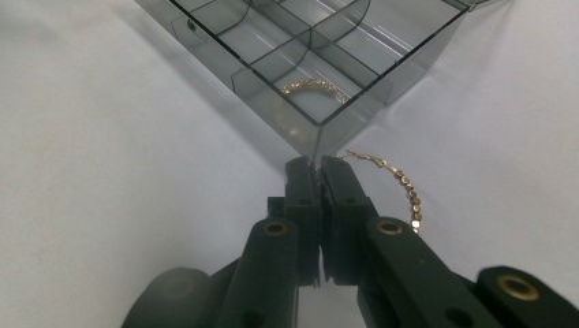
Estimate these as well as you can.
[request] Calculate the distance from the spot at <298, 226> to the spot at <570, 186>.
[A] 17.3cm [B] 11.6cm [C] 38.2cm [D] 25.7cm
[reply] A
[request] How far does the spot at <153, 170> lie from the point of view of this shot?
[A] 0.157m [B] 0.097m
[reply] A
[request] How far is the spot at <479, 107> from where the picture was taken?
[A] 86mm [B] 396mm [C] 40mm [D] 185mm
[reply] D
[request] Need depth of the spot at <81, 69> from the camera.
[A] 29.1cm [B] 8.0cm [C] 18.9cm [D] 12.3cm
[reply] C
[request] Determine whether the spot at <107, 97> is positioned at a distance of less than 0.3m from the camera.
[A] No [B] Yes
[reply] B
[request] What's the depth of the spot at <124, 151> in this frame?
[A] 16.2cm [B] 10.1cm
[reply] A
